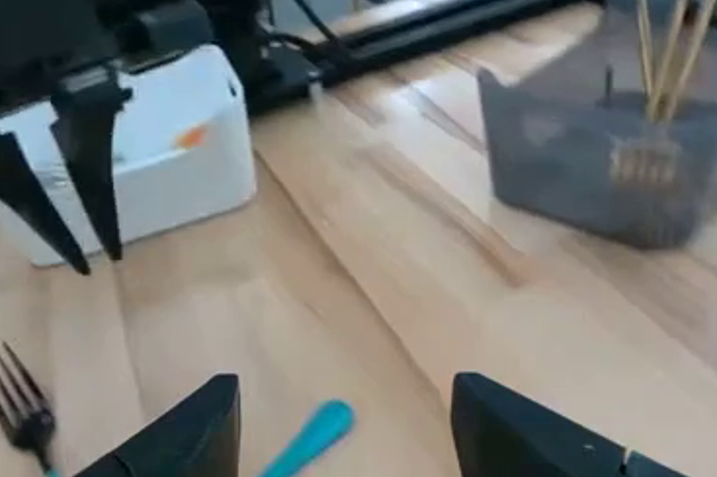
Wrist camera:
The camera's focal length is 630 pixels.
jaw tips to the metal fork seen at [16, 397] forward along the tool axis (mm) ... 212
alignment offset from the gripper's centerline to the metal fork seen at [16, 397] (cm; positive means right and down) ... (-16.7, 12.6)
